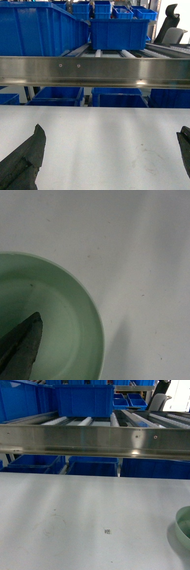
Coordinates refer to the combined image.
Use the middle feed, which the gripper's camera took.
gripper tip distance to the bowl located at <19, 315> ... 3.6 inches
